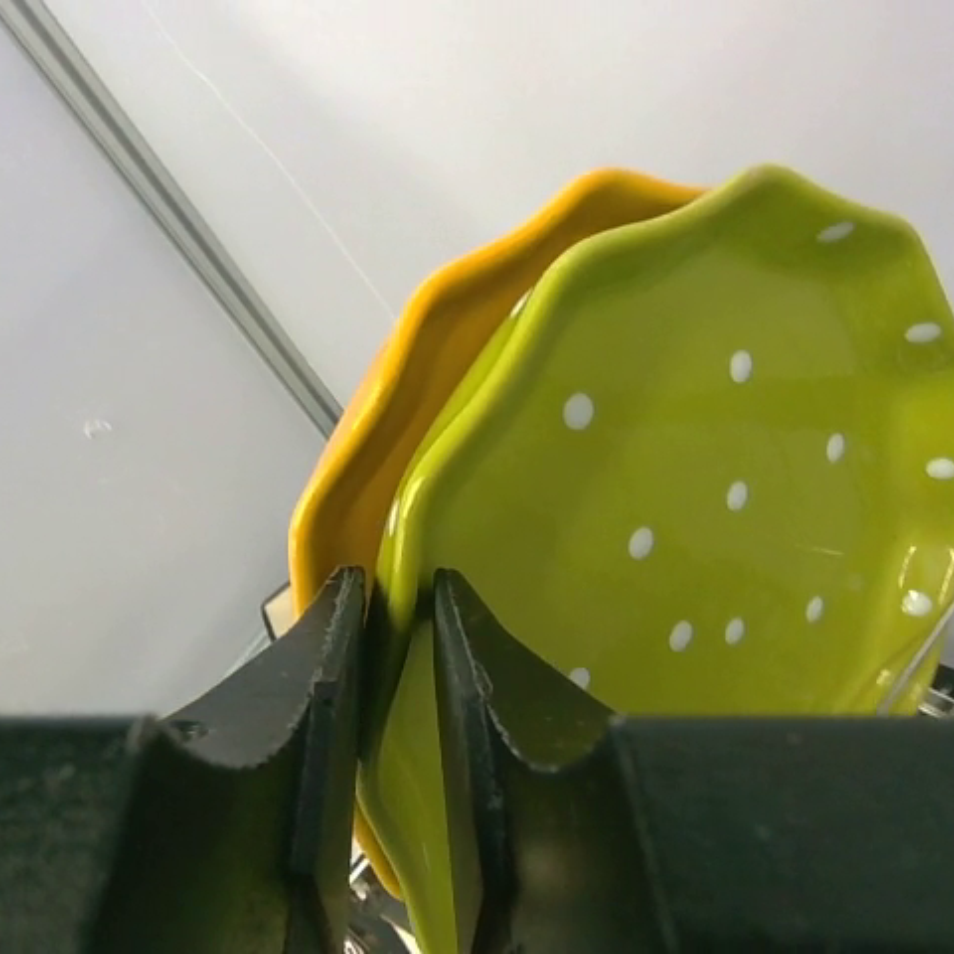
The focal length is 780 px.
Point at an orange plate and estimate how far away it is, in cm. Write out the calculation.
Location: (430, 388)
Endpoints: (288, 560), (617, 171)
Size in pixels = √((617 − 288)² + (560 − 171)²) = 509 px
True size ≈ 10.2 cm
Depth = focal length × true size ÷ size in pixels = 780 × 10.2 ÷ 509 = 15.6 cm
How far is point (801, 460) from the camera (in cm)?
19.6
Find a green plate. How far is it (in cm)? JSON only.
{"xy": [698, 497], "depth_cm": 18.2}
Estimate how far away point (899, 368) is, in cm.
20.0
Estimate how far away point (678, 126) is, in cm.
33.2
